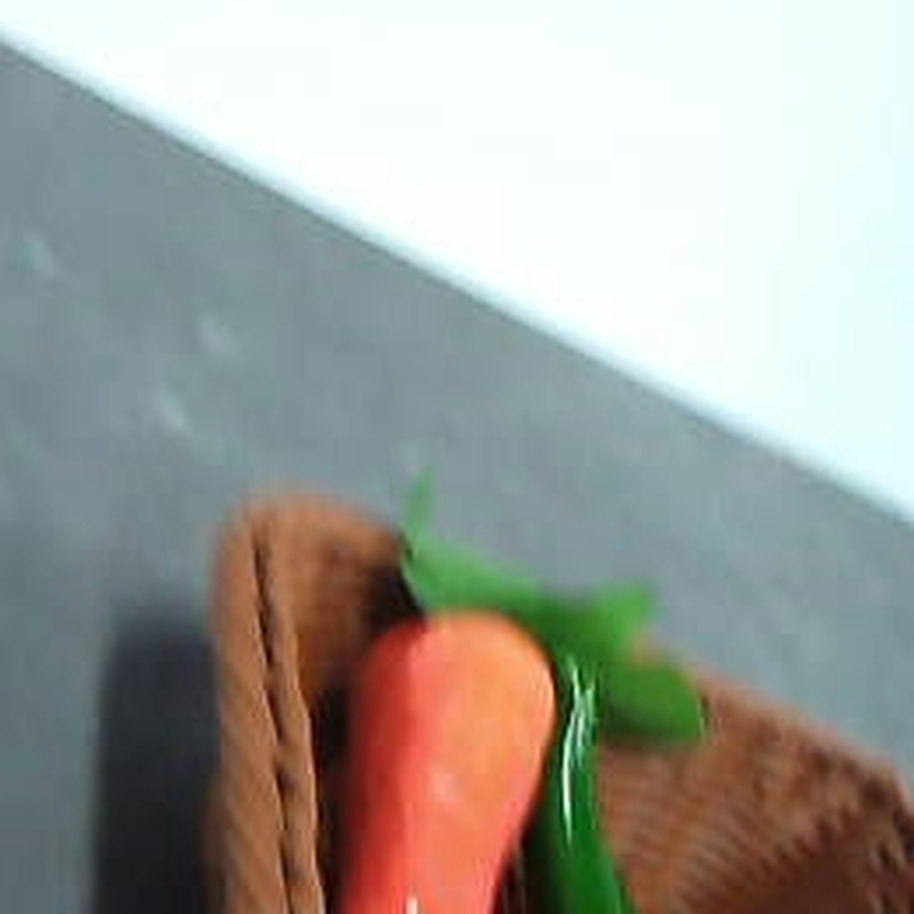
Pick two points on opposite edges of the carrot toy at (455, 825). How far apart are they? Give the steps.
Physical span ≈ 3.4 cm
Opposite edges: (344, 799), (518, 840)
Apparent span = √((518 − 344)² + (840 − 799)²) = 179 px
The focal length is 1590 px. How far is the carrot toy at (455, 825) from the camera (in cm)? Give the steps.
Distance from the camera = focal length × physical span ÷ apparent span = 1590 × 3.4 ÷ 179 = 30.2 cm
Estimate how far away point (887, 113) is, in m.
0.744
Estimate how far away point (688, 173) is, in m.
0.755
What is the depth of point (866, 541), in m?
0.815
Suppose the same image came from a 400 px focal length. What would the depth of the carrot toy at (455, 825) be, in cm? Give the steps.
Distance from the camera = focal length × physical span ÷ apparent span = 400 × 3.4 ÷ 179 = 7.6 cm
